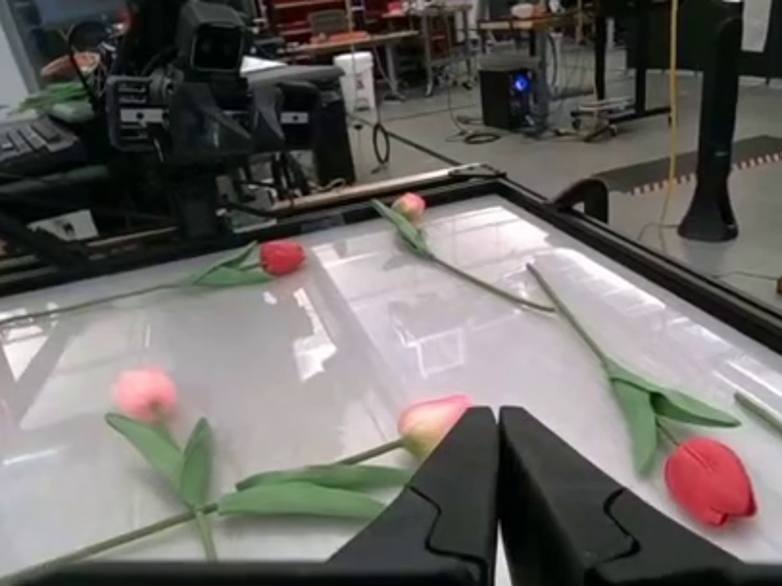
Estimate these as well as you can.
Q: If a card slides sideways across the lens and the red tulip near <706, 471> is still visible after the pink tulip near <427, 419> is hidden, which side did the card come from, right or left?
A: left
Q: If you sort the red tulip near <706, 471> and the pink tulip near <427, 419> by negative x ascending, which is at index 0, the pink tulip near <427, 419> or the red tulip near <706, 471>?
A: the red tulip
